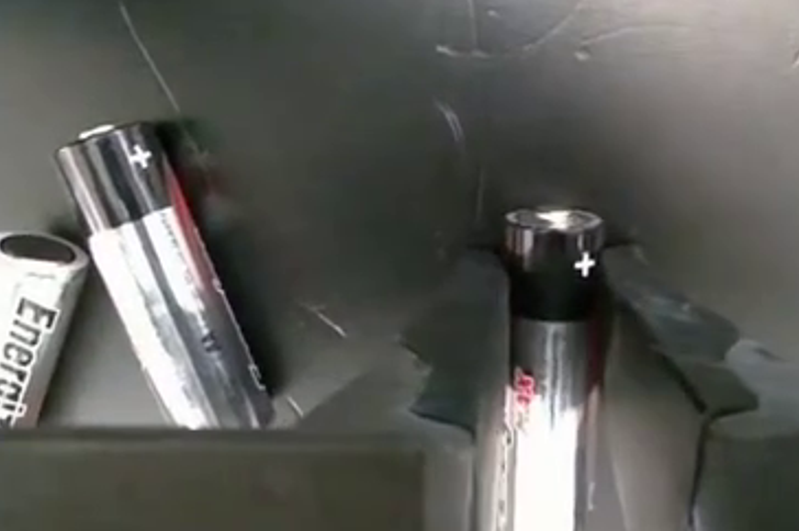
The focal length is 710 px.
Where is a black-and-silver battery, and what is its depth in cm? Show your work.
Location: (117, 172)
Edges: (114, 304), (209, 264)
Size in pixels = sqrt((209 - 114)^2 + (304 - 264)^2) = 103 px
Actual size: about 1.3 cm
Depth = focal length * actual size / size in pixels = 710 * 1.3 / 103 = 9.0 cm
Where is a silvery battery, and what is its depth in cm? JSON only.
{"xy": [29, 266], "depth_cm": 9.5}
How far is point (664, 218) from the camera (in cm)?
10.3
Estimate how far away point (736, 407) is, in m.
0.061
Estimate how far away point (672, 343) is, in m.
0.073
